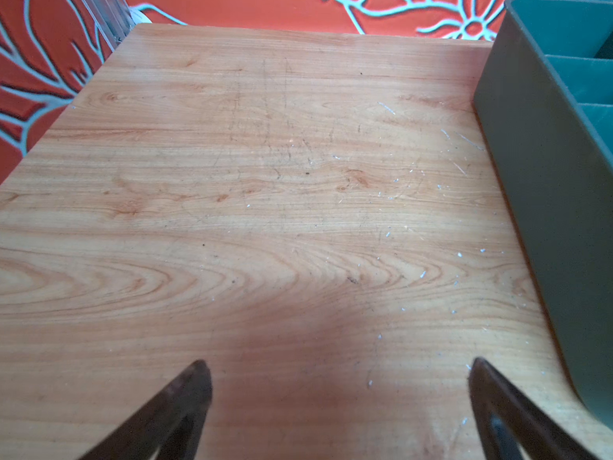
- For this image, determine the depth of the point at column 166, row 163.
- ~9.6 inches.
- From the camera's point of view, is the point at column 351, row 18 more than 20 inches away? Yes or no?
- No.
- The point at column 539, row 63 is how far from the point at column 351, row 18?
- ~11.3 inches.
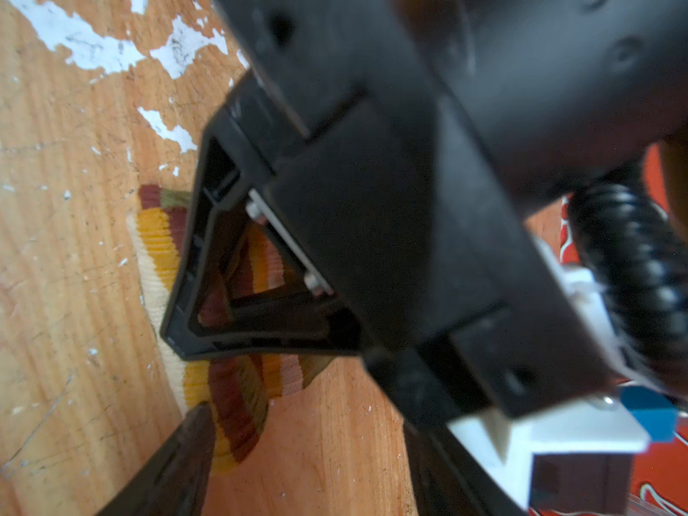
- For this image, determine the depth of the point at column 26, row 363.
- ~3.3 inches.
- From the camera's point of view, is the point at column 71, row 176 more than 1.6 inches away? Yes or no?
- Yes.
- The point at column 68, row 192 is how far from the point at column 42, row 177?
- ~0.3 inches.
